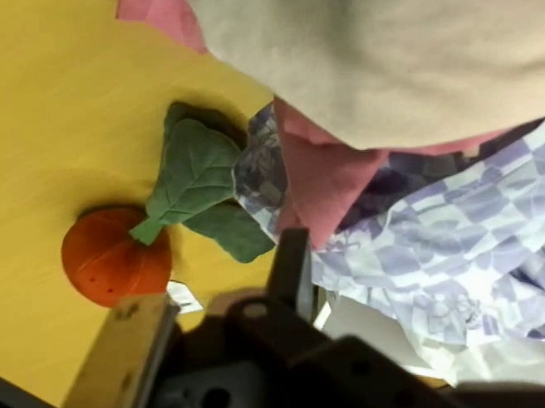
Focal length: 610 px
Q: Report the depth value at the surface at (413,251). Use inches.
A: 9.4
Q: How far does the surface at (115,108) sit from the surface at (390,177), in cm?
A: 25.6
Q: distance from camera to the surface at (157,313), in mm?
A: 118
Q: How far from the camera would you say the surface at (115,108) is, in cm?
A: 44.0
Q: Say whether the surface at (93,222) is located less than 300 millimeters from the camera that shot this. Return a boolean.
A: False
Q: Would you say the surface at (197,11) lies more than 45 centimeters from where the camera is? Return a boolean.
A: False
